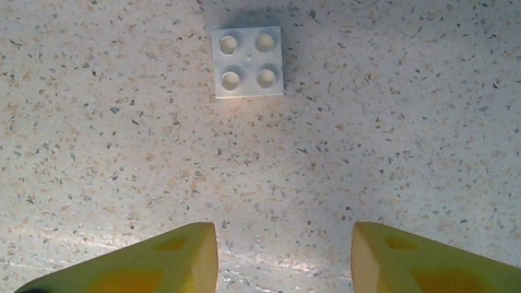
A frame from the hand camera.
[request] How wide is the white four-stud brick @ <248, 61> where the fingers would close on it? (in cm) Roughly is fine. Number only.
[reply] 3
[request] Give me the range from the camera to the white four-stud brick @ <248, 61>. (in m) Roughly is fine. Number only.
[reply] 0.19
